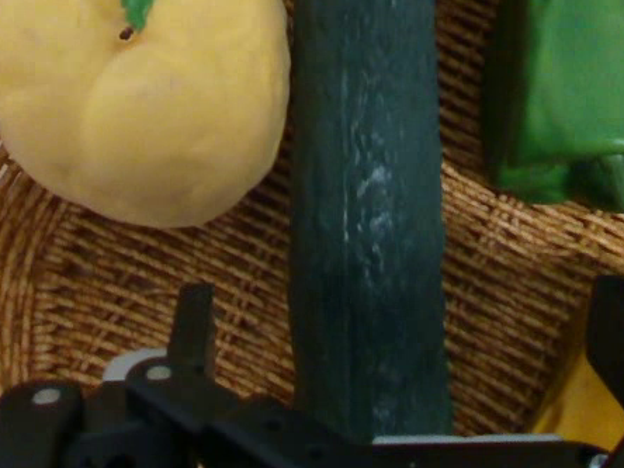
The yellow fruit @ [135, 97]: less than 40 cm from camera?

Yes

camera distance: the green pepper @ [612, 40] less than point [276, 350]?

Yes

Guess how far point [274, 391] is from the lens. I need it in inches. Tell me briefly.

Relative to the camera, point [274, 391] sits at a depth of 10.0 in.

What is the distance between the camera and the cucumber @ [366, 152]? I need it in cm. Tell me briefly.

The range from the camera to the cucumber @ [366, 152] is 19.8 cm.

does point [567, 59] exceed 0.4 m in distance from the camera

No

